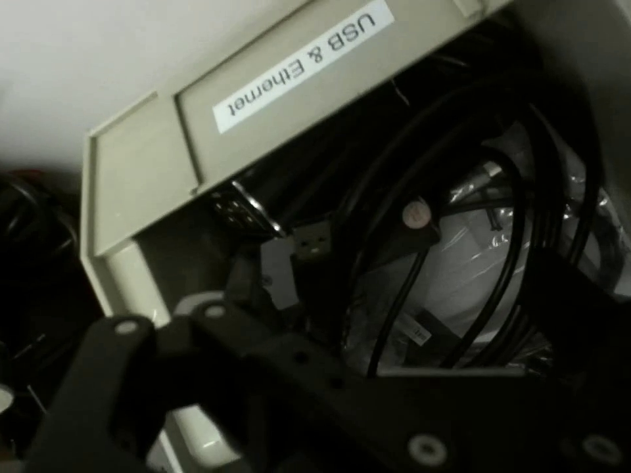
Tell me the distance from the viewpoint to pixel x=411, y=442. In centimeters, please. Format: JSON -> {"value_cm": 7}
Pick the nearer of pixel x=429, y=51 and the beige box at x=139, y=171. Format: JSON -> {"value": "pixel x=429, y=51"}
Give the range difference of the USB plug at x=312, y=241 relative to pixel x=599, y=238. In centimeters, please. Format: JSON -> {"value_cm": -8}
